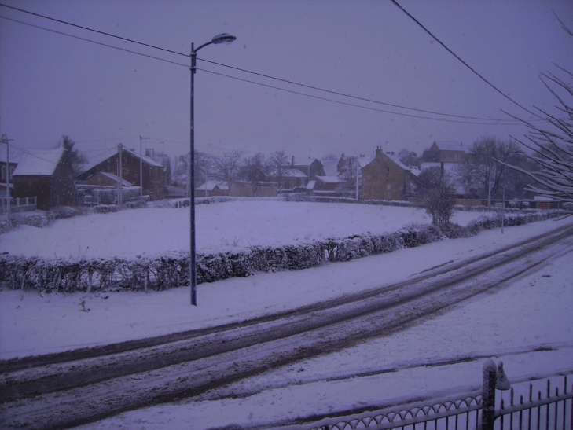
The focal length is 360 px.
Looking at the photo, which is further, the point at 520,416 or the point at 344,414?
the point at 344,414

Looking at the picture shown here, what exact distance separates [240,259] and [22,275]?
631cm

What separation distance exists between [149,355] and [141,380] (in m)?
1.02

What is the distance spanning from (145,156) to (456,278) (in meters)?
63.9

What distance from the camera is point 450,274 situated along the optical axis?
1430 centimetres

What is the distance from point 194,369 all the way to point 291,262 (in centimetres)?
807

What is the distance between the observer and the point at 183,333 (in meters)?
8.18

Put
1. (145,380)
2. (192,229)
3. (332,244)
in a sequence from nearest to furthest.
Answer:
(145,380)
(192,229)
(332,244)

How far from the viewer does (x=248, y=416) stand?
4.91 m

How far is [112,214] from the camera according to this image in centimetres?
3814

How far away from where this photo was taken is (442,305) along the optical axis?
1030 cm

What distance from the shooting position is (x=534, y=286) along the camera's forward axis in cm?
1220

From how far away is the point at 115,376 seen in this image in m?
6.15

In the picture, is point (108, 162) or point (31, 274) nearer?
point (31, 274)

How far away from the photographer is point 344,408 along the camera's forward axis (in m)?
5.04

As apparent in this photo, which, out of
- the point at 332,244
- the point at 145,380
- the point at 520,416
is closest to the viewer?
the point at 520,416

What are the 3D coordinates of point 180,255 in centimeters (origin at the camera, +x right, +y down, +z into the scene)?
(-333, 126, 1125)

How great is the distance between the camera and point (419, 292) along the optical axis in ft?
38.8

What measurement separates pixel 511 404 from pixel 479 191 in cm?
6118

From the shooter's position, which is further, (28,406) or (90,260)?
(90,260)

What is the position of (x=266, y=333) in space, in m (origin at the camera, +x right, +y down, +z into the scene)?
(-0.45, 2.70, 8.14)

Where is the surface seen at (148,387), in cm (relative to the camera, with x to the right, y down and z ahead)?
(-221, 278, 576)

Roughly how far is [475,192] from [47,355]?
203 ft
